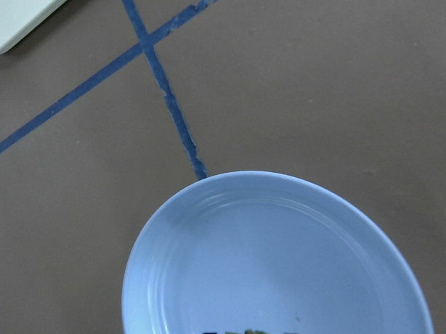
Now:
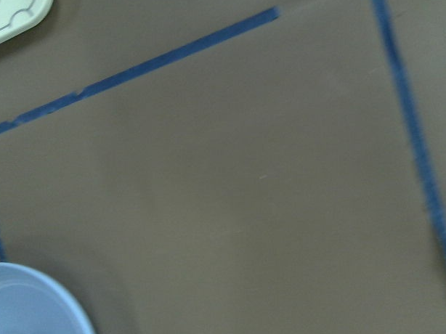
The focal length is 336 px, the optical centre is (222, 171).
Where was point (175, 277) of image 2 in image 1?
out of view
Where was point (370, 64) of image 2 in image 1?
out of view
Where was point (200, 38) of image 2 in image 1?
out of view
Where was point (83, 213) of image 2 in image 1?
[391, 69]
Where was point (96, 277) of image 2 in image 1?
[436, 162]
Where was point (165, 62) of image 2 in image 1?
out of view
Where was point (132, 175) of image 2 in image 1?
out of view
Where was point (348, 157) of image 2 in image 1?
out of view
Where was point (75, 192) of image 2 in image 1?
[372, 43]
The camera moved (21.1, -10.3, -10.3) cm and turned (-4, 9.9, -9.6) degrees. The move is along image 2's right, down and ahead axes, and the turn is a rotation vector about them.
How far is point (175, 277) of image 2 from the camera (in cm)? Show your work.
Match in image 1: out of view, so can't triangulate
Depth by eye ≈ 30.4 cm
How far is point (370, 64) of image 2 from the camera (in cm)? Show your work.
Match in image 1: out of view, so can't triangulate
Depth by eye ≈ 26.3 cm
